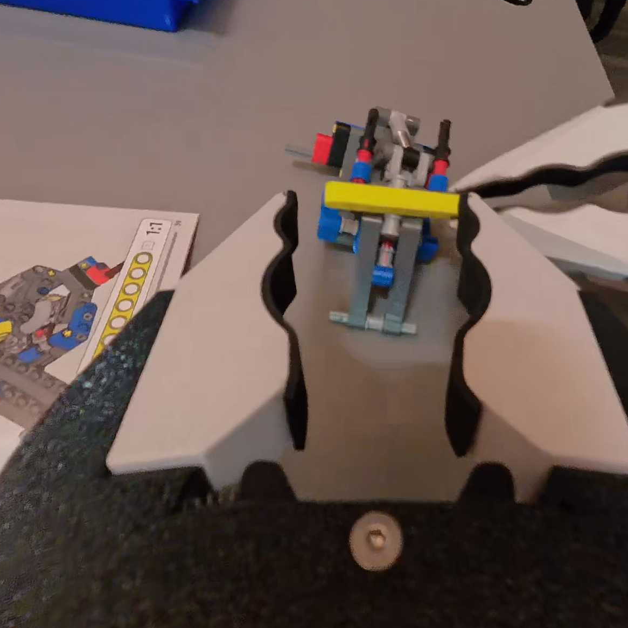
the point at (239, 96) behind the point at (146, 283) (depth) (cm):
6
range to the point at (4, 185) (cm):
22
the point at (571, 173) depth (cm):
14
